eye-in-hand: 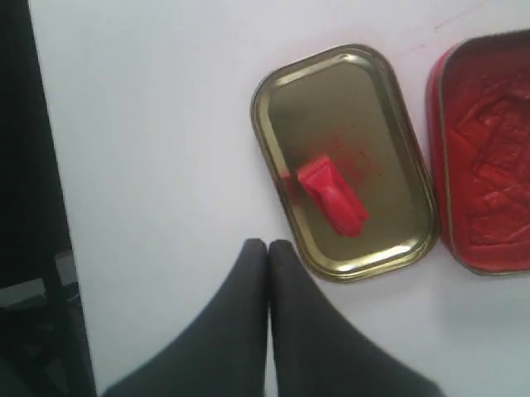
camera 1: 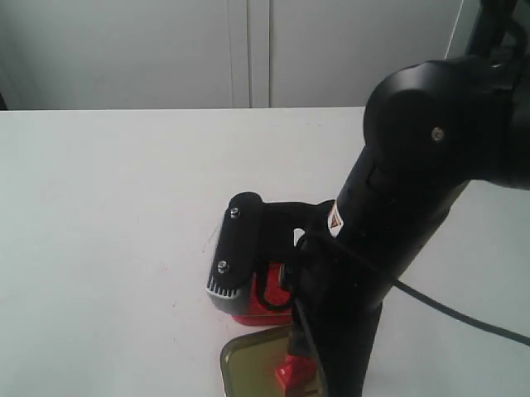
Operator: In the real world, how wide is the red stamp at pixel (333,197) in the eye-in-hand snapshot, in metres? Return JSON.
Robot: {"value_m": 0.024}
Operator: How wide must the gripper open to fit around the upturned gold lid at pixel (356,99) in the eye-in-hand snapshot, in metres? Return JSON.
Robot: {"value_m": 0.090}
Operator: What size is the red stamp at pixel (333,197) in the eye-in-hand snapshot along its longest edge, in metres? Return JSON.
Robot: {"value_m": 0.054}
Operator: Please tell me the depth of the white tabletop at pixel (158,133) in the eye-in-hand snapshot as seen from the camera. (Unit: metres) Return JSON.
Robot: {"value_m": 0.263}
